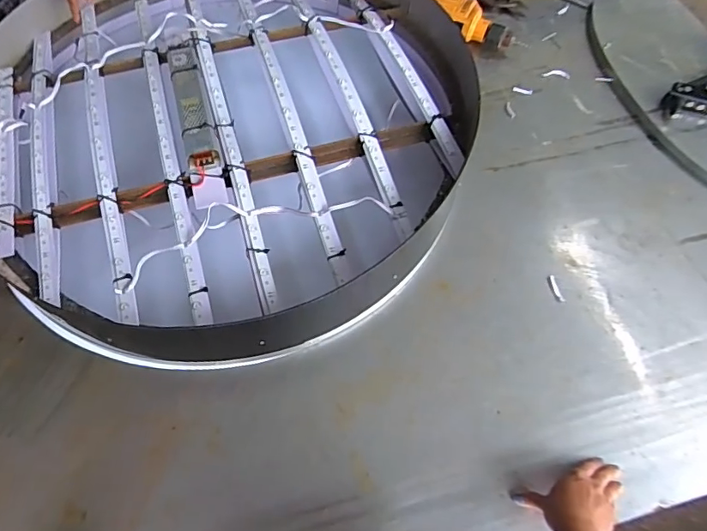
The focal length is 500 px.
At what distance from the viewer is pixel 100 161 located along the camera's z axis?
788 millimetres

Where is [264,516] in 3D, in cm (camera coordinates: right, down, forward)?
(-12.2, 33.8, 66.8)

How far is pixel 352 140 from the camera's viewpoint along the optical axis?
2.835 ft

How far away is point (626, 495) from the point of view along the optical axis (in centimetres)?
72.2

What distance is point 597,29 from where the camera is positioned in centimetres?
124.6

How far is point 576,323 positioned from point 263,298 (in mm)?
484

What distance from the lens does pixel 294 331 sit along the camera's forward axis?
0.736m

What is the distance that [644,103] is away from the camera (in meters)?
1.115

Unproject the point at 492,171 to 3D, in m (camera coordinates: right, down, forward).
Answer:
(0.259, -0.178, 0.983)

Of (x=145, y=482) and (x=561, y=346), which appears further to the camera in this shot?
(x=561, y=346)

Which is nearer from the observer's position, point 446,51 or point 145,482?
point 145,482

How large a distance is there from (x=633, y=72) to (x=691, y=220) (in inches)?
15.67

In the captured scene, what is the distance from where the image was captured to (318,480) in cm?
69.0

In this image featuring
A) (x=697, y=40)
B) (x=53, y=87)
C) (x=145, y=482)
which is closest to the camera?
(x=145, y=482)

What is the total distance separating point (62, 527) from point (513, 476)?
0.616 metres

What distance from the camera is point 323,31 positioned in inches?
38.44

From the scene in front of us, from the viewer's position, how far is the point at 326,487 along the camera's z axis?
0.686 m

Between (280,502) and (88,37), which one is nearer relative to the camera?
(280,502)

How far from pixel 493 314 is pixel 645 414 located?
250 millimetres

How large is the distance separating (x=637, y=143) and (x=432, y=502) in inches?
32.00

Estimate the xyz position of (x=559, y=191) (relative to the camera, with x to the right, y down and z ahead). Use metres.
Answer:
(0.377, -0.137, 0.975)

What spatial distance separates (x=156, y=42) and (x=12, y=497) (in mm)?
818

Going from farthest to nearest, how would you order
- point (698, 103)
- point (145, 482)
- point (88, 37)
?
point (698, 103), point (88, 37), point (145, 482)
